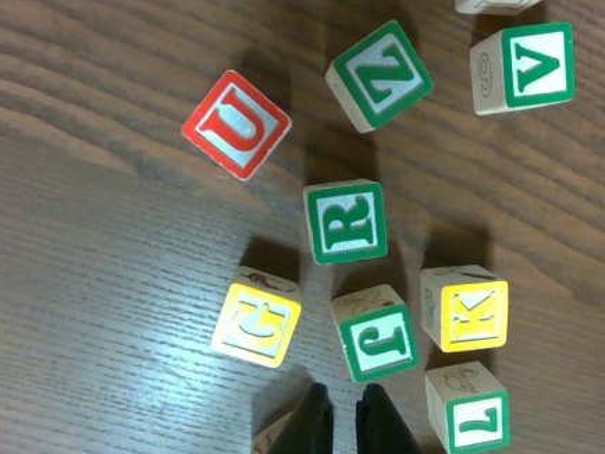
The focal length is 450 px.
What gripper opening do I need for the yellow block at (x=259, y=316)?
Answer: About 2.9 cm
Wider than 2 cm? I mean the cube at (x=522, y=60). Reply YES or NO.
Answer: YES
